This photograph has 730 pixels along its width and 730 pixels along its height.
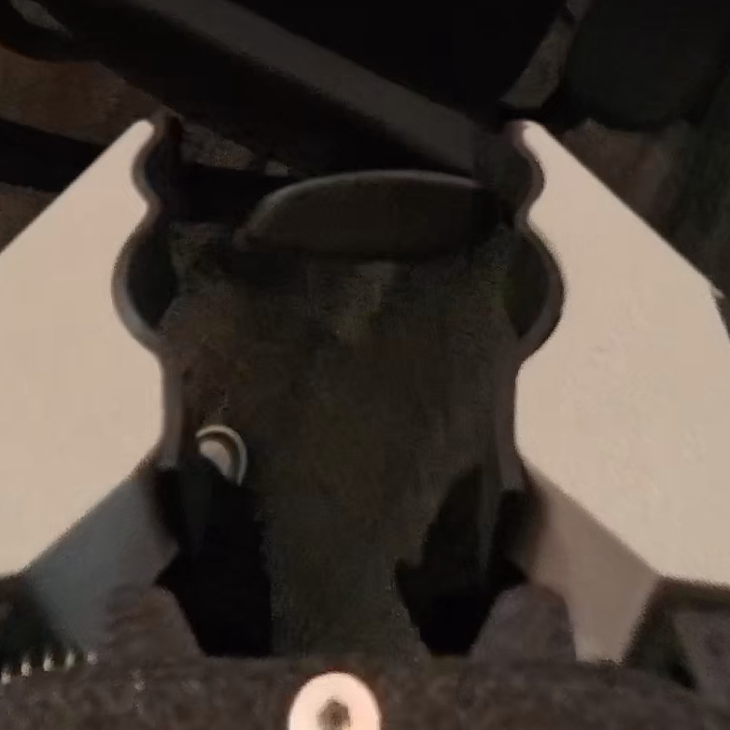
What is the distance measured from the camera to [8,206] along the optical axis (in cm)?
107.8

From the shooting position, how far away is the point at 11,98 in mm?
1063

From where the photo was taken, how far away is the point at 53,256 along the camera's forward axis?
9.6 centimetres

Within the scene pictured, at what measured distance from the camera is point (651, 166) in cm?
110.2

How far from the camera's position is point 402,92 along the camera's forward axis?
13.3cm

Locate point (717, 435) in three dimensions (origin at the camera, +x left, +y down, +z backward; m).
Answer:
(-0.035, 0.006, -0.078)

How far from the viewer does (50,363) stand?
0.275 feet

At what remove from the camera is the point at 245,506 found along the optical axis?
112.1 cm

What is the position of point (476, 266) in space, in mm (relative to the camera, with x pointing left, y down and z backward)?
(-163, -156, -1103)

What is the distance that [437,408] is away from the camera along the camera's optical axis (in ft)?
3.664

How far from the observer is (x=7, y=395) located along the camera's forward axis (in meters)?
0.080
